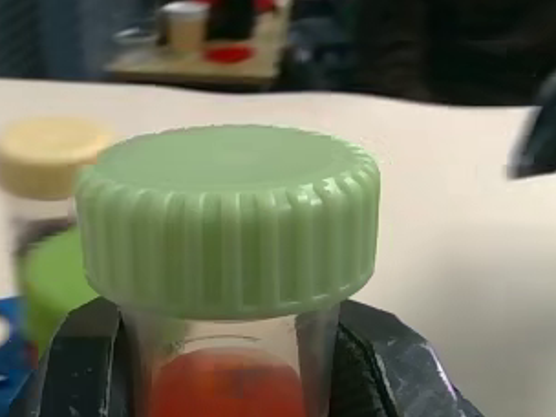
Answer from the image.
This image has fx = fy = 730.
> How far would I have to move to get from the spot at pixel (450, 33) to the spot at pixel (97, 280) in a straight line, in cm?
100.2 centimeters.
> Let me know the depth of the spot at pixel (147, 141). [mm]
86 millimeters.
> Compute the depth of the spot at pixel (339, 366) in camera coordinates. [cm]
8.3 centimeters.
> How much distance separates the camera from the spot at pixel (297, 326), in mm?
73 millimeters.
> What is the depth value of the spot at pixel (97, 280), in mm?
73 millimeters.
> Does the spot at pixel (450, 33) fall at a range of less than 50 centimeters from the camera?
No.
